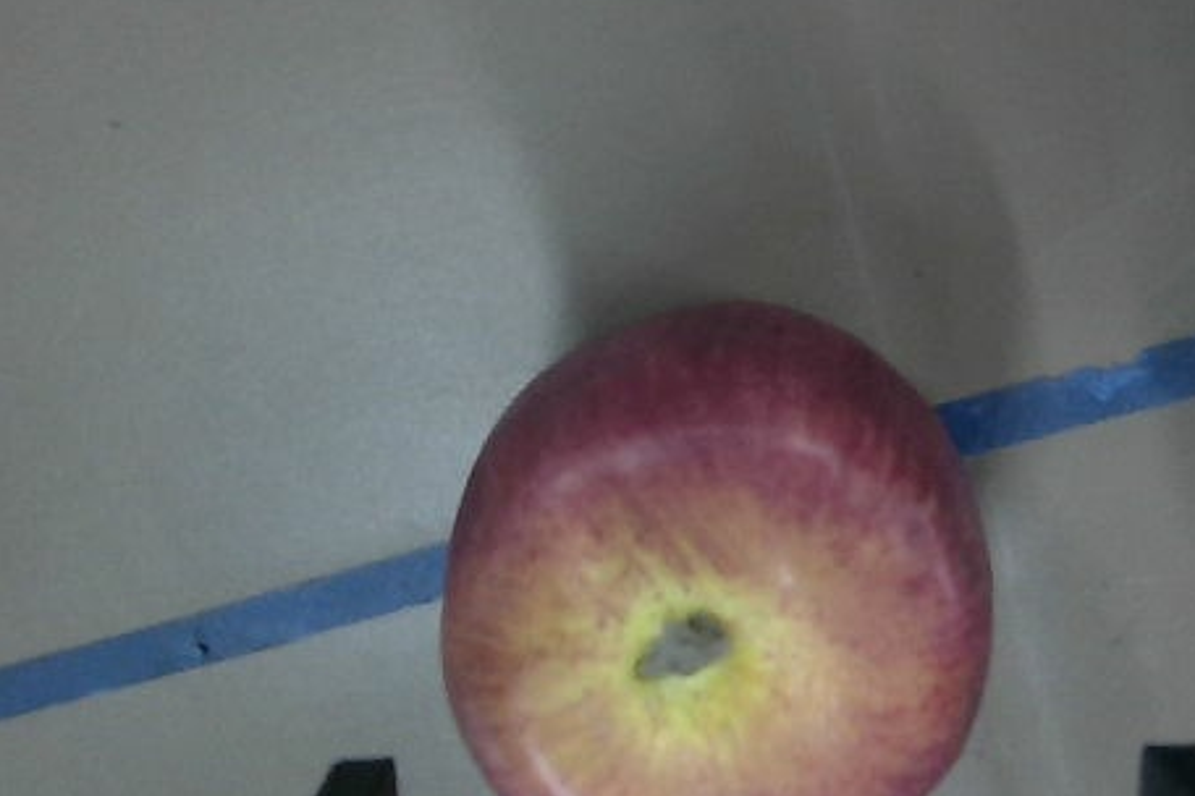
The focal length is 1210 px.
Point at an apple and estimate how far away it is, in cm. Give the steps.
Pixel: (714, 640)
Edges: (446, 597), (989, 597)
Apparent size = 989 - 446 = 543 px
Actual size: about 6.5 cm
Distance = focal length * actual size / apparent size = 1210 * 6.5 / 543 = 14.5 cm
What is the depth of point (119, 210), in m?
0.195
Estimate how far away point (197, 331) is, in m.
0.199
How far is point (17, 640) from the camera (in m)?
0.215
